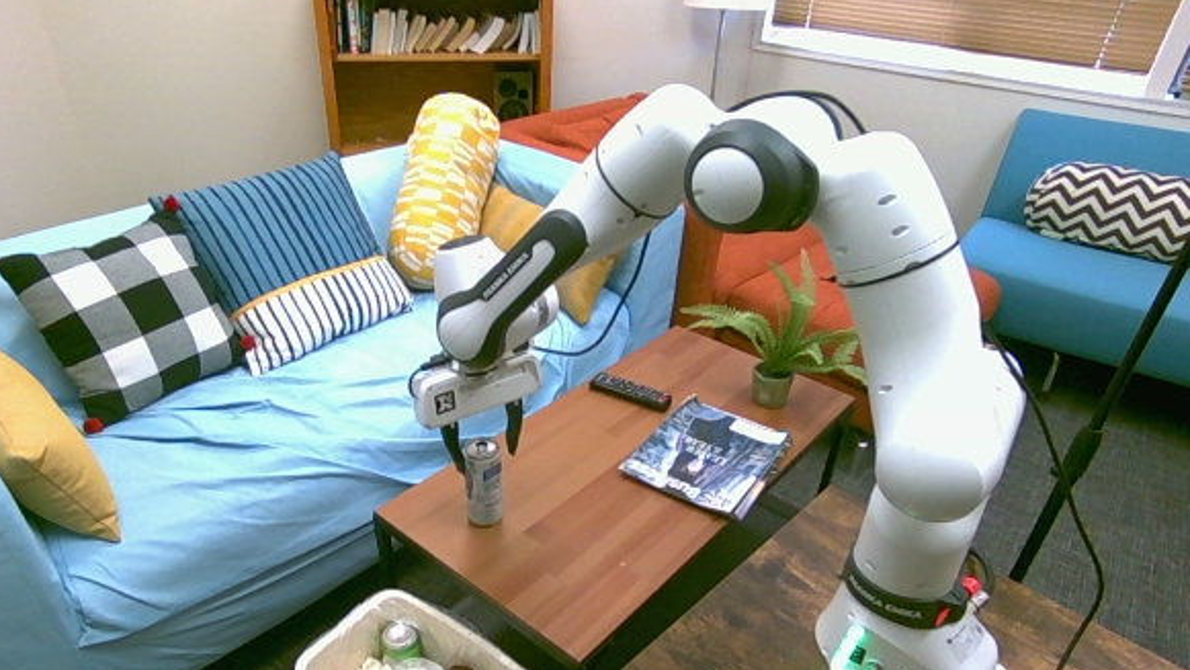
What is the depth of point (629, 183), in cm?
84.1
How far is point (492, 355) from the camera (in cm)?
98.8
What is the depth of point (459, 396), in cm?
116.0
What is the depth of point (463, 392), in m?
1.16
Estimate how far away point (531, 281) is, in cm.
91.5
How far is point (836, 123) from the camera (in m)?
0.80
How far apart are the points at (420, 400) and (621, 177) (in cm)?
44.4
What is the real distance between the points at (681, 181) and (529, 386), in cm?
46.2
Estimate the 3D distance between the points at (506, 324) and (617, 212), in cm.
18.7
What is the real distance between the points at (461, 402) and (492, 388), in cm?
5.2
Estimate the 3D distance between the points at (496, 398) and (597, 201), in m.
0.40
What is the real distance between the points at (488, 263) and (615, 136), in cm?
27.0
